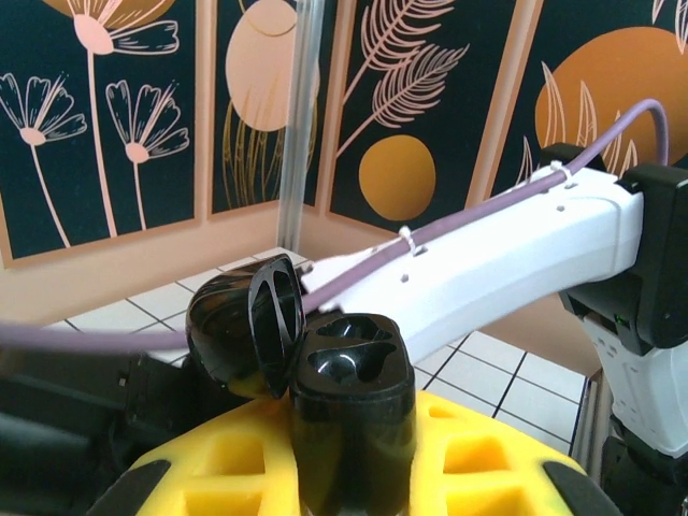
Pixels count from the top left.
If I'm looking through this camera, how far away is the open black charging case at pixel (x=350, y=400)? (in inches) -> 2.5 in
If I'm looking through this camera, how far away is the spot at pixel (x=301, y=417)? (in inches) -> 2.7 in
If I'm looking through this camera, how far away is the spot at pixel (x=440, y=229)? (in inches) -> 8.9 in
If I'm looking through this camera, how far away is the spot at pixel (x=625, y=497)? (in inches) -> 18.1 in
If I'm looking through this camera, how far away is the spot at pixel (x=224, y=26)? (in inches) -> 29.2 in
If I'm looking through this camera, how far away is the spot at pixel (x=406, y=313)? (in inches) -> 7.8 in
